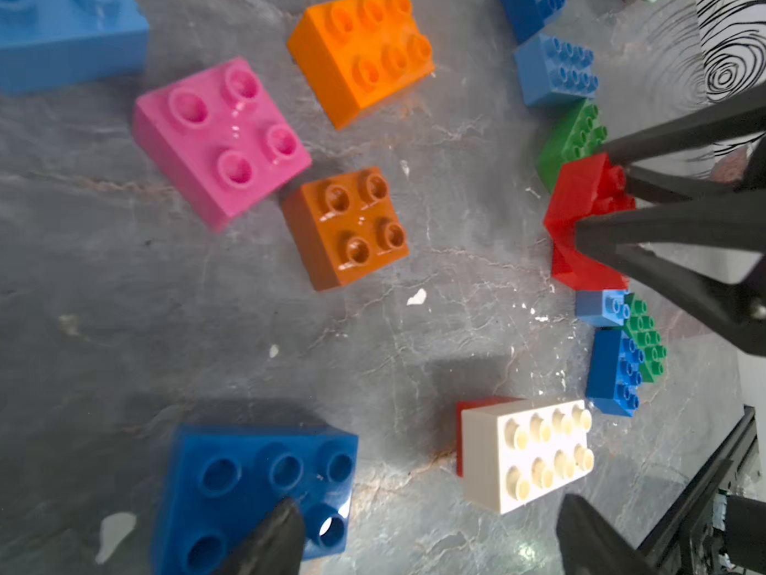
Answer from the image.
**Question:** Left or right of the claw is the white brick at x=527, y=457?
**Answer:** Right.

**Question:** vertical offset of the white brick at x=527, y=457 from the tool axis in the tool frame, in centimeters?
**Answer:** Down 2.7 cm.

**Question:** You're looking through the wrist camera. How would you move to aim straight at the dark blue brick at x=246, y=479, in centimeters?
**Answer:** Left 4.6 cm, up 0.7 cm.

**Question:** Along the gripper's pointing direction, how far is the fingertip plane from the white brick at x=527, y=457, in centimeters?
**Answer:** 3.9 cm.

